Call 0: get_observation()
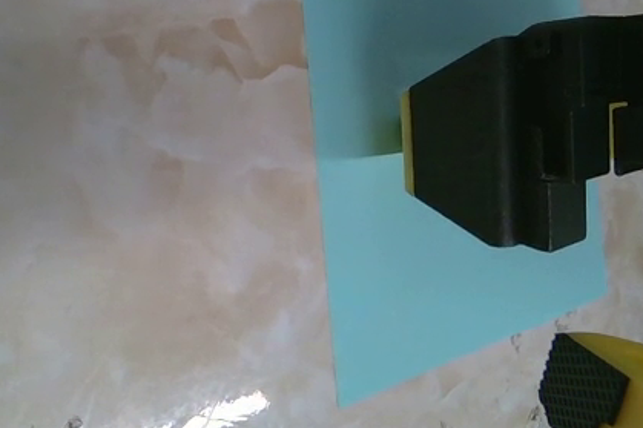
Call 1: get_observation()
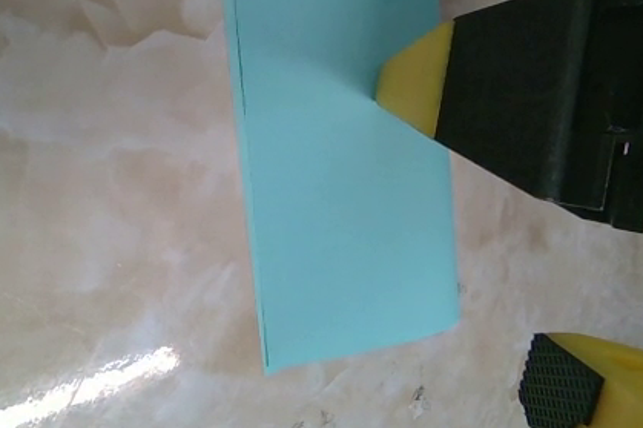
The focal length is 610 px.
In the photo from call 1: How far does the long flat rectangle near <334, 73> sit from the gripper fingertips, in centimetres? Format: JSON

{"value_cm": 14.9}

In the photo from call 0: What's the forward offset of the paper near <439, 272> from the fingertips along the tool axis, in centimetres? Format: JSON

{"value_cm": 12.4}

